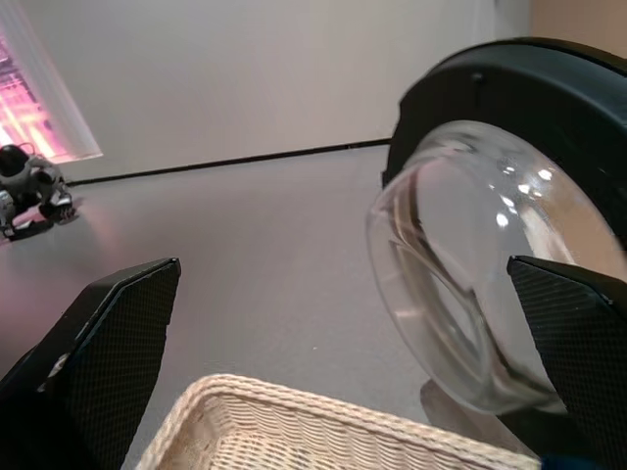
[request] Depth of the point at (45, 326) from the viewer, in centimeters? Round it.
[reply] 118
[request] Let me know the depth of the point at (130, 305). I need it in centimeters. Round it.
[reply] 8
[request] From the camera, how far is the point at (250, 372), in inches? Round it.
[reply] 33
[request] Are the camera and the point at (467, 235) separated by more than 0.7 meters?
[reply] Nope.
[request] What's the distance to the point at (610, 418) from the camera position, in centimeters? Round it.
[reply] 7
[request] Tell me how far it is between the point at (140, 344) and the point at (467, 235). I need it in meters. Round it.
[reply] 0.31
